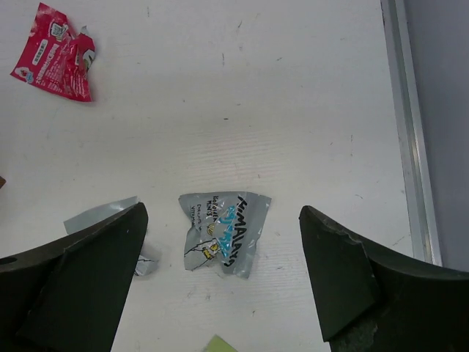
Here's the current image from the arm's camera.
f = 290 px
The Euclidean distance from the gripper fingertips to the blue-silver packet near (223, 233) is 15.0cm.
